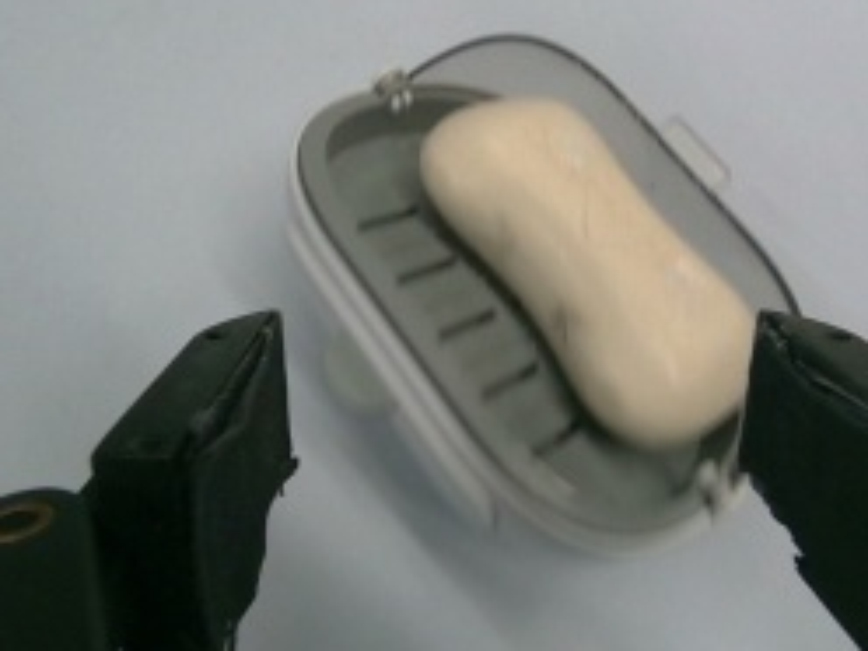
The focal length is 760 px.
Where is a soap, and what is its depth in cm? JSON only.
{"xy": [642, 320], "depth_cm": 17.3}
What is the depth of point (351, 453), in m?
0.207
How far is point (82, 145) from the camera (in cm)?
23.8
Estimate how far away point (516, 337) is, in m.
0.184
